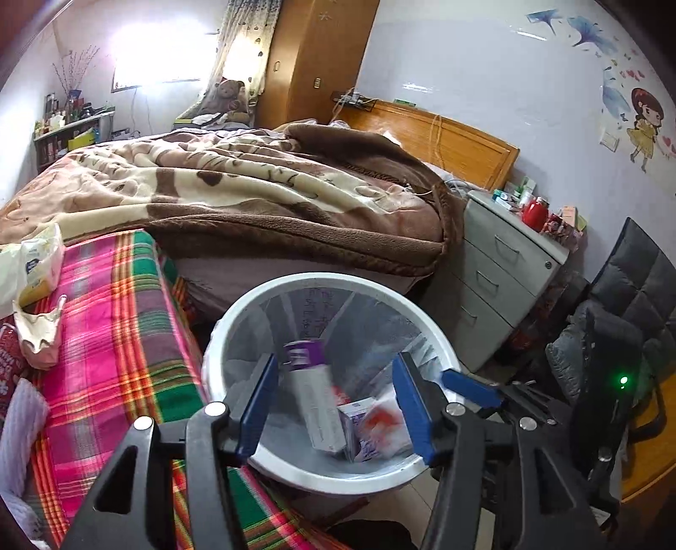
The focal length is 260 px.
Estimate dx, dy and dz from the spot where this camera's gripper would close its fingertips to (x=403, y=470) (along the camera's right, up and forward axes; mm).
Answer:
(52, -97, 25)

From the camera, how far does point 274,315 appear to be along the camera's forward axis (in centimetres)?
29.8

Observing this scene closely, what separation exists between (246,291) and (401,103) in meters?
1.594

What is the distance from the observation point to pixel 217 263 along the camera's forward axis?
1.395 feet

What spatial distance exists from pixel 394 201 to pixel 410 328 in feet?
1.864

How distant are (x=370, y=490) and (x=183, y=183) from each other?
718 mm

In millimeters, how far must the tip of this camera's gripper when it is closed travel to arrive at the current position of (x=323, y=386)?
162

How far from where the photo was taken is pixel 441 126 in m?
1.101

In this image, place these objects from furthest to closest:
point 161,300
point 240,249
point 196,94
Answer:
point 196,94
point 240,249
point 161,300

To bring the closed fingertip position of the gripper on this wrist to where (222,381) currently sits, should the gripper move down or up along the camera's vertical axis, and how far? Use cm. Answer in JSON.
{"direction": "down", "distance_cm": 3.5}

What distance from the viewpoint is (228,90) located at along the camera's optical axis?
1674 millimetres

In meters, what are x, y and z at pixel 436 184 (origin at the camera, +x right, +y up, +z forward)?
(0.335, 0.353, 0.755)

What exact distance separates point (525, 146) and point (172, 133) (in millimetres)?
1886

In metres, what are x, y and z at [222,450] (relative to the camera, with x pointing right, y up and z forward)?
(-0.033, -0.047, 0.062)

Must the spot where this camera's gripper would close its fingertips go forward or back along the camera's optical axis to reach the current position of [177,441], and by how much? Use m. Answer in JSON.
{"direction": "back", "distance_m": 0.070}

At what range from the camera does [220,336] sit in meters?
0.214

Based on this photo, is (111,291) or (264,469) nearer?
(264,469)

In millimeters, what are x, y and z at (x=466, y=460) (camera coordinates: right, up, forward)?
(34, -44, 51)

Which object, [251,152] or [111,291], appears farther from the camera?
[251,152]

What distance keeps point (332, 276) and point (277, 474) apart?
8.97 inches

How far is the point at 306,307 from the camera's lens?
32.6 centimetres

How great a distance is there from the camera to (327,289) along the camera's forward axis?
320 millimetres

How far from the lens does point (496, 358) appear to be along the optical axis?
3.144 feet

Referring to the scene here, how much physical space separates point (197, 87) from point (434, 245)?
8.191 feet

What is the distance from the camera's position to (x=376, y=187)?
0.837 m

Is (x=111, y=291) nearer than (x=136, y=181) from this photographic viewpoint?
Yes

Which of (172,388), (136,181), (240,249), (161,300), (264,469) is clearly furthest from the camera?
(136,181)
